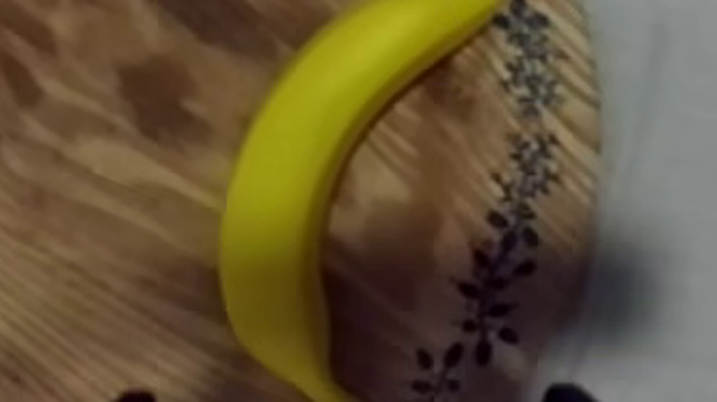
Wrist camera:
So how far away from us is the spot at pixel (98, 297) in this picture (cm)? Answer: 32.1 cm.
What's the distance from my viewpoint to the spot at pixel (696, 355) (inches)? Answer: 11.5 in.
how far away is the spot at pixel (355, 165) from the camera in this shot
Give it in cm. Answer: 29.5 cm.
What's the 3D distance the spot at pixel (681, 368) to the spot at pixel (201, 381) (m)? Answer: 0.184 m.
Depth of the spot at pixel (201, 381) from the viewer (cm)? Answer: 31.9 cm.
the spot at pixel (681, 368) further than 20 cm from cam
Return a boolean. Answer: True
